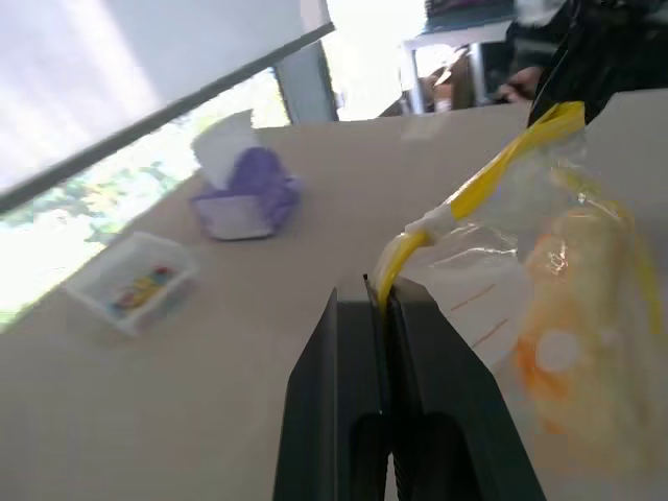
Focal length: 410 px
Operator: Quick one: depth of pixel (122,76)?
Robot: It's roughly 82.7 cm from the lens.
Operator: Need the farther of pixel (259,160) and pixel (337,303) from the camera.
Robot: My answer is pixel (259,160).
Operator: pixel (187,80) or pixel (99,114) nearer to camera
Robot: Should be pixel (99,114).
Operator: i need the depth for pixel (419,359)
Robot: Roughly 6.6 cm.
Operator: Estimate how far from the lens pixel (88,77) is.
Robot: Looks like 76.6 cm.
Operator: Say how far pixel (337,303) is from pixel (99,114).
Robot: Somewhere around 89.7 cm.
